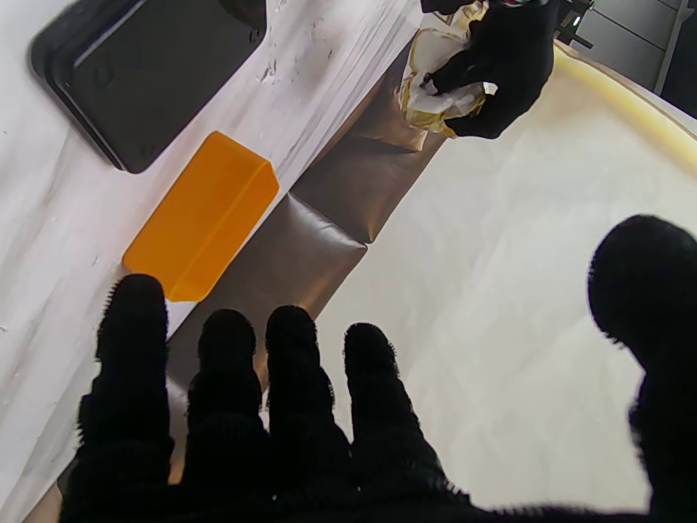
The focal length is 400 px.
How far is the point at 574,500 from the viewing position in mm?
673

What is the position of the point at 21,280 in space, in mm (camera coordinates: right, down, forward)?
(-221, 13, 243)

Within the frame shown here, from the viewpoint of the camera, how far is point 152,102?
232 millimetres

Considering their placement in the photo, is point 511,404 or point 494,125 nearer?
point 494,125

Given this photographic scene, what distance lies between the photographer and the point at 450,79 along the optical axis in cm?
39.5

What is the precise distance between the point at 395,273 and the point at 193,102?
54.7 cm

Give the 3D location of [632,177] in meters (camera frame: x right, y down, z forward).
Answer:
(0.637, -0.190, 0.973)

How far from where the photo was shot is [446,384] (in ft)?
2.303

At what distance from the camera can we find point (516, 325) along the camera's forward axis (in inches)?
30.36

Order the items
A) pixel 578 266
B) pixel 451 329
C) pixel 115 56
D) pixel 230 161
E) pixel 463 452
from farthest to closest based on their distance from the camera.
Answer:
pixel 578 266
pixel 451 329
pixel 463 452
pixel 230 161
pixel 115 56

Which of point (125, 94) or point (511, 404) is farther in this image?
point (511, 404)

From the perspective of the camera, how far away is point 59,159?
21.7 cm

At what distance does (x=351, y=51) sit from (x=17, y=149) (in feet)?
1.680

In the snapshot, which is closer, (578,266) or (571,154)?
(578,266)

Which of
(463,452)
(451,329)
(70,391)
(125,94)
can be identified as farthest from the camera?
(451,329)

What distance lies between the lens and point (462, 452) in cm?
66.6

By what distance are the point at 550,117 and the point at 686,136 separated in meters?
0.325

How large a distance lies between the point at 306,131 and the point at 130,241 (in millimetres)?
373

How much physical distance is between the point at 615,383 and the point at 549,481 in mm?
224

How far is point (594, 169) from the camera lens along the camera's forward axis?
37.84 inches

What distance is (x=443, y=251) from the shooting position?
2.631 ft

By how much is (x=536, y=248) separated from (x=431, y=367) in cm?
34.5

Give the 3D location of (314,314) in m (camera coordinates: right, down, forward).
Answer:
(-0.062, 0.095, 0.701)
